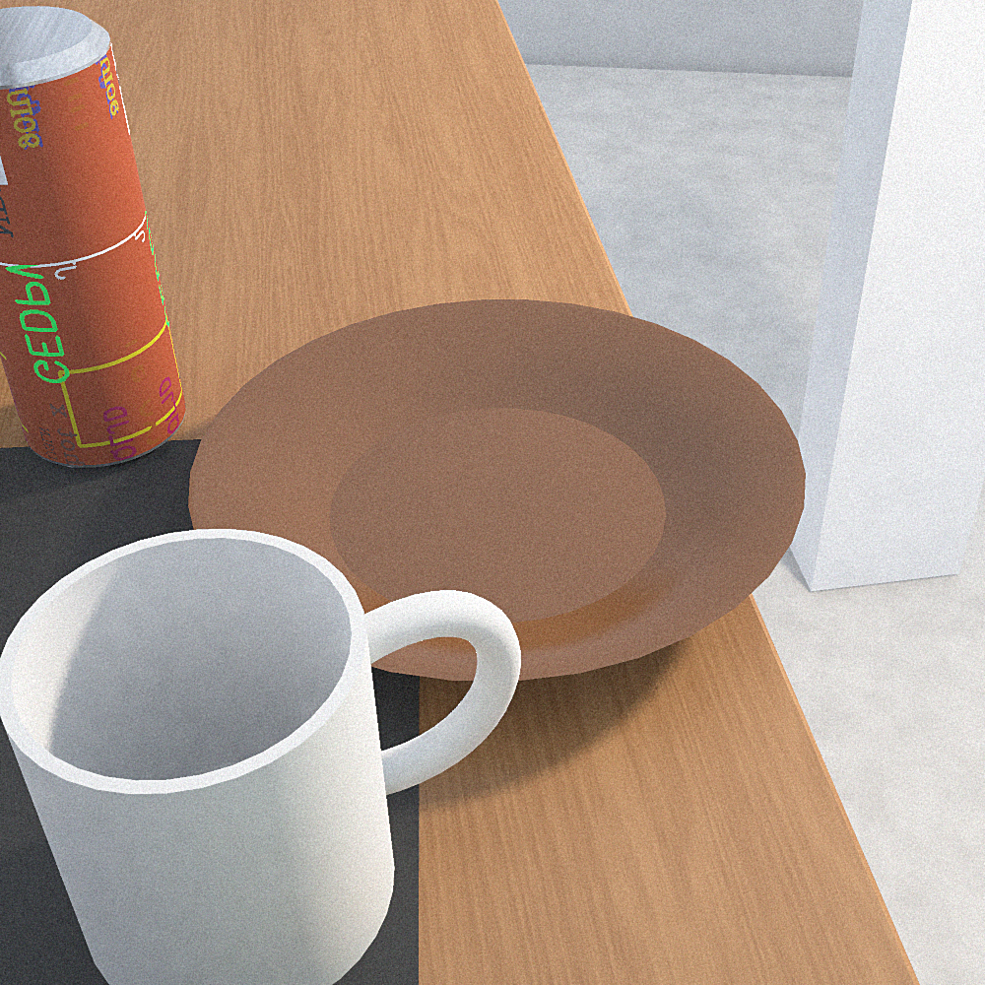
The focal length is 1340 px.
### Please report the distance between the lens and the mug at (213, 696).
I'd say 12.5 inches.

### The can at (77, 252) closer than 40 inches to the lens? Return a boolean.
True

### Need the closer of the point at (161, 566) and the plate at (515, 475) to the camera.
That's the point at (161, 566).

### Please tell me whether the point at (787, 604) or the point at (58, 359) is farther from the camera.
the point at (787, 604)

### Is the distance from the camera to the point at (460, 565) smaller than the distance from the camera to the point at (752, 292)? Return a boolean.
True

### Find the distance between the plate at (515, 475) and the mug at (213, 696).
Somewhere around 5.4 inches.

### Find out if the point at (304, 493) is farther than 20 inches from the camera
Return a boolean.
False

